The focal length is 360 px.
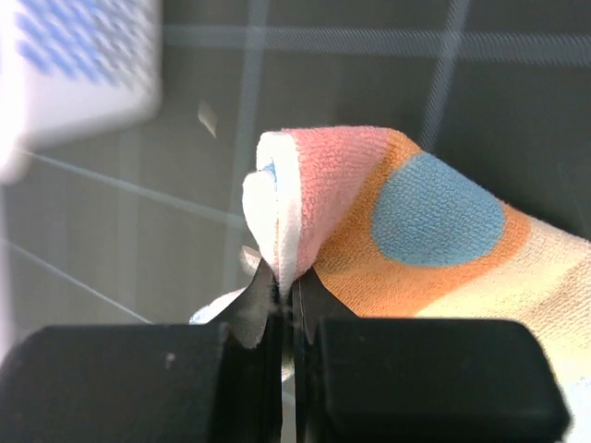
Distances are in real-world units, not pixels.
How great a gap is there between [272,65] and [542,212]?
0.150 meters

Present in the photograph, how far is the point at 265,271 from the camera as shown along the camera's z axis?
126 millimetres

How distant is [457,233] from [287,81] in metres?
0.120

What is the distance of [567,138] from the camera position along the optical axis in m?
0.142

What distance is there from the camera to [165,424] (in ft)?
0.094

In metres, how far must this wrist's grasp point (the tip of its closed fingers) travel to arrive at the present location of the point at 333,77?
0.101

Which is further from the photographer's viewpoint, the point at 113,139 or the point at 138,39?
the point at 113,139

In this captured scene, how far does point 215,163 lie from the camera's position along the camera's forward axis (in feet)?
0.753

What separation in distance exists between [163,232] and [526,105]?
9.09 inches

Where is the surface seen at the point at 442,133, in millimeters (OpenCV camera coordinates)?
(66, -41, 164)

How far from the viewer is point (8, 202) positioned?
0.369 m

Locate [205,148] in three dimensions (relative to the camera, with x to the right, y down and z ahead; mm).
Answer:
(-58, -48, 231)

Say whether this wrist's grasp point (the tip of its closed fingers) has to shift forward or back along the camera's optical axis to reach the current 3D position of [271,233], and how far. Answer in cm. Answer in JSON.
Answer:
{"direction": "back", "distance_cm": 4.4}

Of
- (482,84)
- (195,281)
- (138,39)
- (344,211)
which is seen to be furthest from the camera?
(195,281)

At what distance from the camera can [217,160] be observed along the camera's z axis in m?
0.228

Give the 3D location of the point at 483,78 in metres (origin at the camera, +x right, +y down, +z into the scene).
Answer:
(0.079, -0.061, 0.152)

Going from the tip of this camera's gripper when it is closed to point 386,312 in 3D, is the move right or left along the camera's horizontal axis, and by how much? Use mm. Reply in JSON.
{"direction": "right", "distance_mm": 40}

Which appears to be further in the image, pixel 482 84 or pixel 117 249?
pixel 117 249

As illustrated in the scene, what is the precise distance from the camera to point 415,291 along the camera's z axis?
14.6cm

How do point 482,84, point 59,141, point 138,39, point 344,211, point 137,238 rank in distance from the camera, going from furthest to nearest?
point 59,141 → point 137,238 → point 138,39 → point 482,84 → point 344,211

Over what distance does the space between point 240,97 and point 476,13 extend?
12.5 centimetres

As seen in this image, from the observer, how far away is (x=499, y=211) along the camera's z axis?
13.8 centimetres

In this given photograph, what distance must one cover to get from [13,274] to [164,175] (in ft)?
0.899

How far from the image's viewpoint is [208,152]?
0.231 metres

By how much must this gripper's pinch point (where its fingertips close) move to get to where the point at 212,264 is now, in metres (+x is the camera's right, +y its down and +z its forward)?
(-0.053, 0.010, 0.097)

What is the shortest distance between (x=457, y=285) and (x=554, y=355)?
45 mm

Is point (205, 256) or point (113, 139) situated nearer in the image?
point (205, 256)
